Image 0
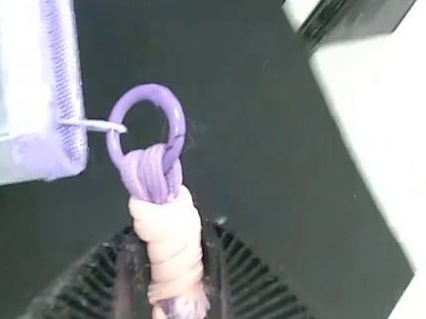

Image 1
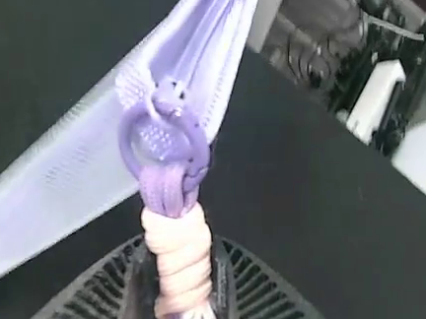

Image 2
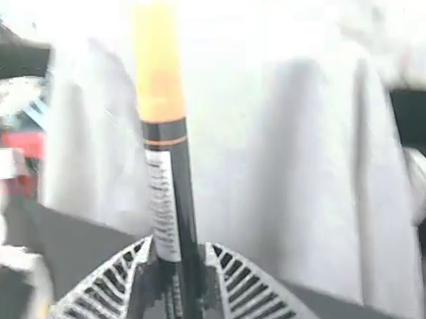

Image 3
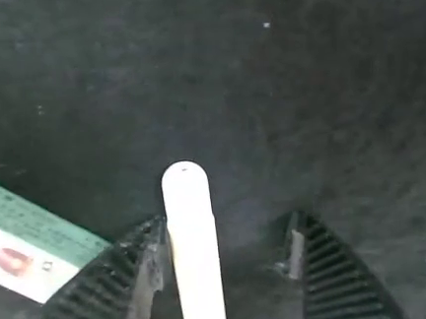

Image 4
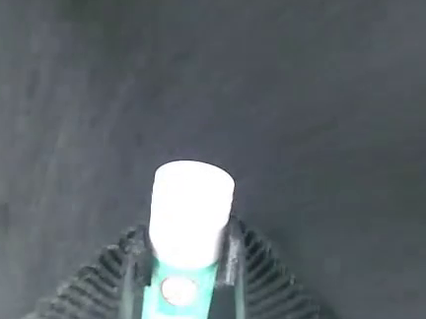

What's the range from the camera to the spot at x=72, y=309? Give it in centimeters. 9.6
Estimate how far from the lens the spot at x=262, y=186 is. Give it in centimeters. 17.7
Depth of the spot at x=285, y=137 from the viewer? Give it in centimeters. 17.1
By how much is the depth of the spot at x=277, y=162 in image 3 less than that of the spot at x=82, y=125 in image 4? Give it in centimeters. 5.9
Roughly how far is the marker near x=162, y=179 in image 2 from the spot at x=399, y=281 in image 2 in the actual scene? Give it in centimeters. 54.2
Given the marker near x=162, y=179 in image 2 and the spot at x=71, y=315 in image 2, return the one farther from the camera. marker near x=162, y=179 in image 2
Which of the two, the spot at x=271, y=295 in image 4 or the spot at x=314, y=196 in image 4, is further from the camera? spot at x=314, y=196 in image 4
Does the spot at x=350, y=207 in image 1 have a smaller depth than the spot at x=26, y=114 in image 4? No
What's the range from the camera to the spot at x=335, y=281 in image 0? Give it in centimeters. 44.7
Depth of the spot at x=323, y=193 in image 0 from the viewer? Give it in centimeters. 42.5
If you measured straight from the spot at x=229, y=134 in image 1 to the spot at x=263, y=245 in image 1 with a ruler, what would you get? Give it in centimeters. 9.4
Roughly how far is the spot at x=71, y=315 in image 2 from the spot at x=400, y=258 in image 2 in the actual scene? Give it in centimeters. 55.4
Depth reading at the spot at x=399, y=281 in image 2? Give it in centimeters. 57.2
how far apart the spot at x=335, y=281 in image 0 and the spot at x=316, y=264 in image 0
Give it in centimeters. 3.8
